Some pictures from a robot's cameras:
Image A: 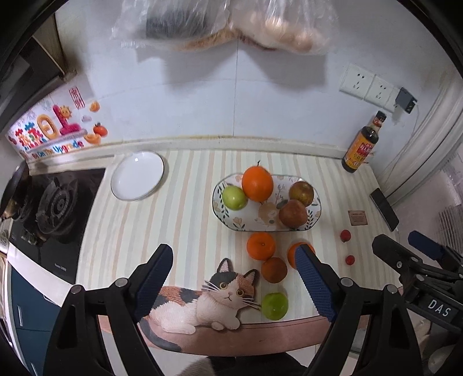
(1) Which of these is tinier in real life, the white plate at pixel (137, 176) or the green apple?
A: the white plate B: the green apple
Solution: B
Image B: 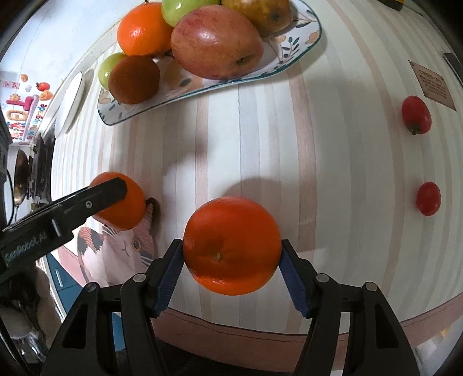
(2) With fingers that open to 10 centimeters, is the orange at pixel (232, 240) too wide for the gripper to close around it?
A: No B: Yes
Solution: A
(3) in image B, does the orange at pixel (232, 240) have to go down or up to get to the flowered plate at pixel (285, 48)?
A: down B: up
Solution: B
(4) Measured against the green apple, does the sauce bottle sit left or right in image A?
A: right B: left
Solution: A
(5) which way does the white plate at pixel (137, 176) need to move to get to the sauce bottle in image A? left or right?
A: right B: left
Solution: A
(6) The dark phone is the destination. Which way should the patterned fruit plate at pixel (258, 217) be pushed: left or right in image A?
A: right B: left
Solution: A
